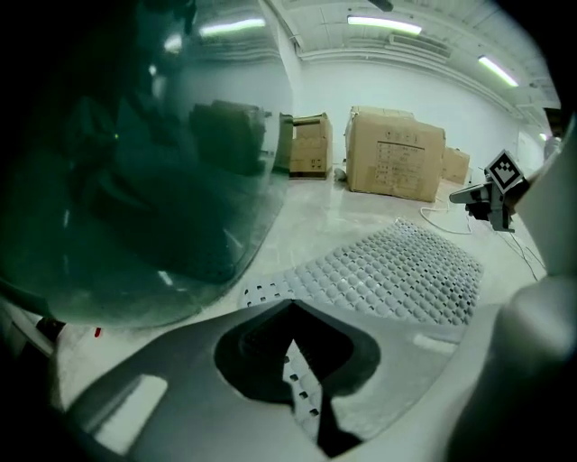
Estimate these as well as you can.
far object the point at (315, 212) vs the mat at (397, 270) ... The point at (315, 212)
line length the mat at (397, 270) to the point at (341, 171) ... 101.4 centimetres
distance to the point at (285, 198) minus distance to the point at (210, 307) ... 49.1 centimetres
